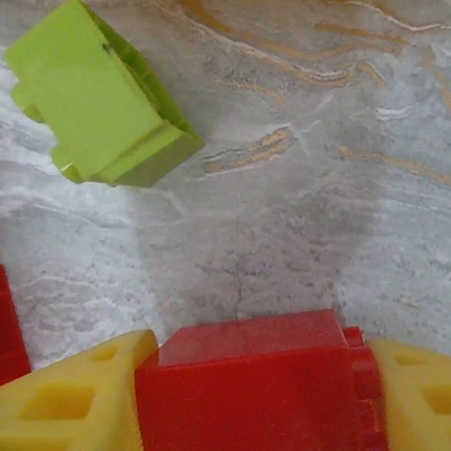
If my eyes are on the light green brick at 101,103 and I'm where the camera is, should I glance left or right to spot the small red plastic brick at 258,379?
Right.

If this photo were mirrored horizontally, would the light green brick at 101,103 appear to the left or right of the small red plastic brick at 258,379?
Right.

